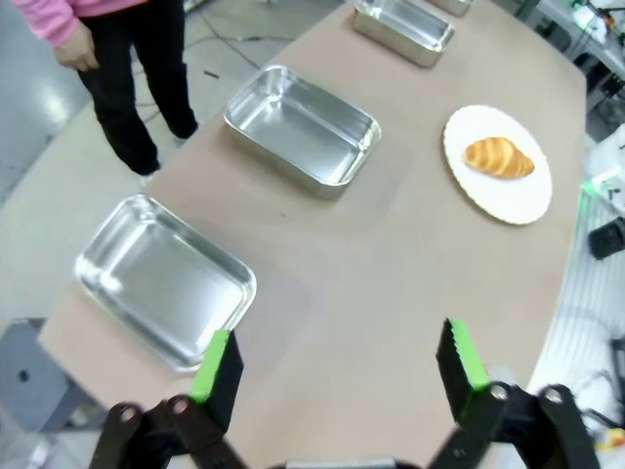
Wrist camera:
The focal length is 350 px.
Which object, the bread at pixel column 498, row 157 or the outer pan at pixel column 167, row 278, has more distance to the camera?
I think the bread.
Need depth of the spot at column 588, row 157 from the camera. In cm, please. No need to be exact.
The camera is 74 centimetres from the spot at column 588, row 157.
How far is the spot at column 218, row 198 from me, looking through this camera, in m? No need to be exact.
The spot at column 218, row 198 sits about 0.43 metres away.
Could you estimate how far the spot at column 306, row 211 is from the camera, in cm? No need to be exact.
I'd say 45 centimetres.
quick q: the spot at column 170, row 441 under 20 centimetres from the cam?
Yes
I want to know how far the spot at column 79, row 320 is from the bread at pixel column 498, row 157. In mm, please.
My estimate is 618 millimetres.
